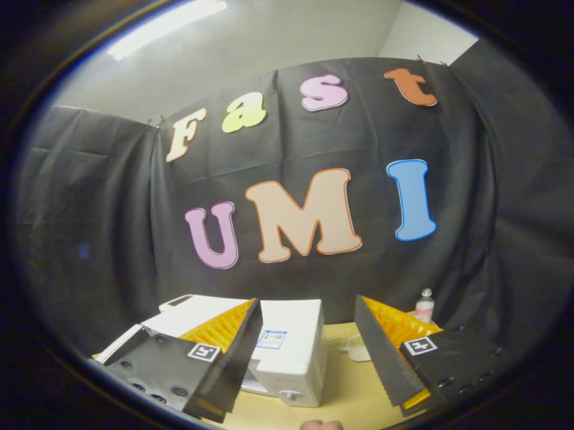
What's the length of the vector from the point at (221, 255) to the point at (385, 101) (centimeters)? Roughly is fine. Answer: 97
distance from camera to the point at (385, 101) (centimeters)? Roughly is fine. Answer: 55
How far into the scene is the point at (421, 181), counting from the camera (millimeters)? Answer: 540
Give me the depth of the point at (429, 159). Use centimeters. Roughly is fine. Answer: 52
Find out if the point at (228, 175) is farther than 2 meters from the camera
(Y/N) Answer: N
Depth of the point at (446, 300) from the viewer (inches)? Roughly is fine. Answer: 20
